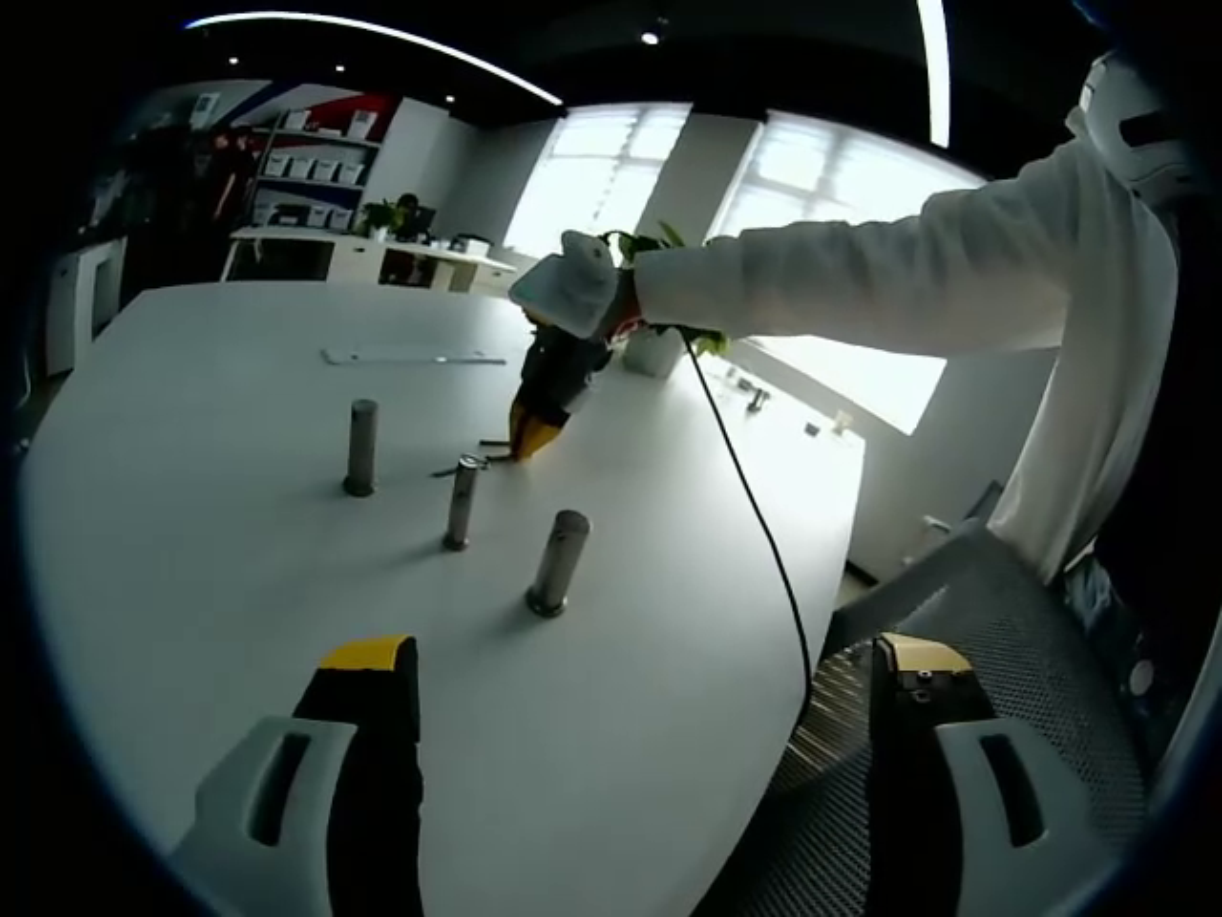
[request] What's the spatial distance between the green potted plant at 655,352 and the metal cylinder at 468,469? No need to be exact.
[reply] 29 inches
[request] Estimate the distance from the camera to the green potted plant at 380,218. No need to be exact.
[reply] 88 inches
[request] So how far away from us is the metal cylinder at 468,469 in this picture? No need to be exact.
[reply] 8 inches
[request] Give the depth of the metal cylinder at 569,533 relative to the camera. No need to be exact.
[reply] 8 inches
